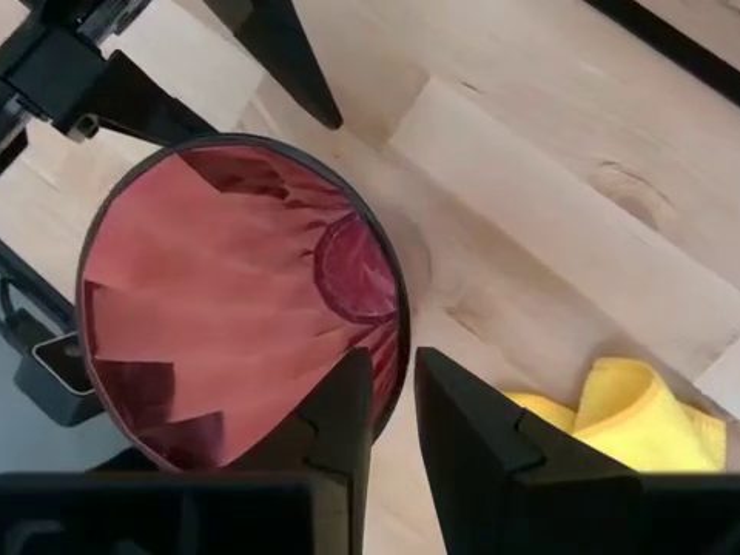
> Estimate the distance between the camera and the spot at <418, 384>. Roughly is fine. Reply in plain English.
The depth is 4 in.
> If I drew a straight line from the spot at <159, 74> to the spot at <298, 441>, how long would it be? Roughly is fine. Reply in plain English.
approx 11 in
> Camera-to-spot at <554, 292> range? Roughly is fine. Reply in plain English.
Close to 10 in.
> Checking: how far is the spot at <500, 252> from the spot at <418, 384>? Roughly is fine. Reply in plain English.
It comes to 7 in.
